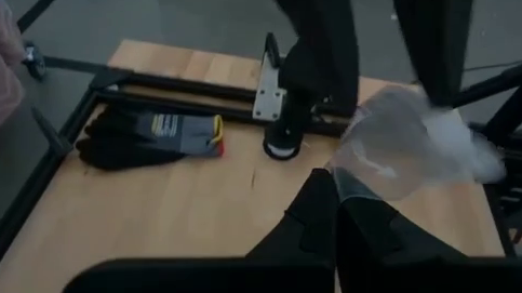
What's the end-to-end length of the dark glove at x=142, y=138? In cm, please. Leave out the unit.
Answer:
21.6
